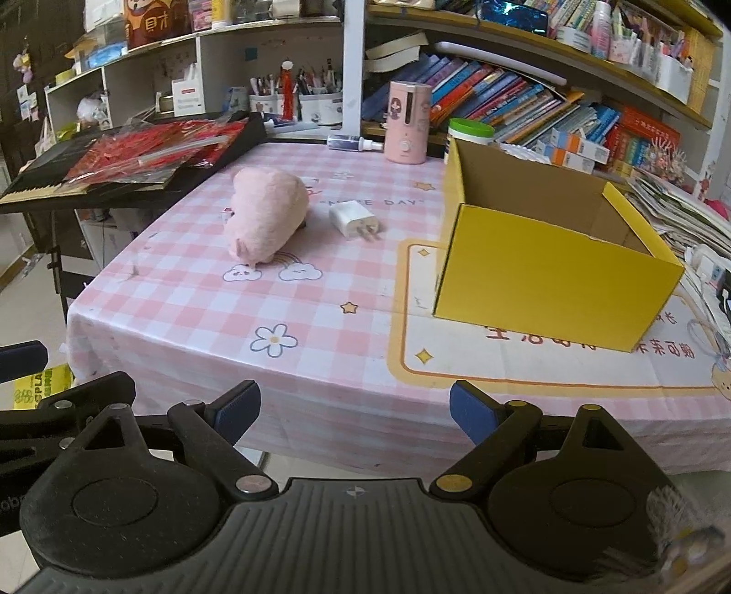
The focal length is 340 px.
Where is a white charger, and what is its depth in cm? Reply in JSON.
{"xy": [351, 217], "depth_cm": 40.7}
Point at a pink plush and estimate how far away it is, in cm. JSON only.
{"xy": [270, 201], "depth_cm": 32.0}
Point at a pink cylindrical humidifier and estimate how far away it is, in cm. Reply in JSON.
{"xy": [410, 99], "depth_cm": 55.1}
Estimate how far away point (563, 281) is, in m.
0.260
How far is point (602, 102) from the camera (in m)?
0.612
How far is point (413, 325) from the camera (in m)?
0.315
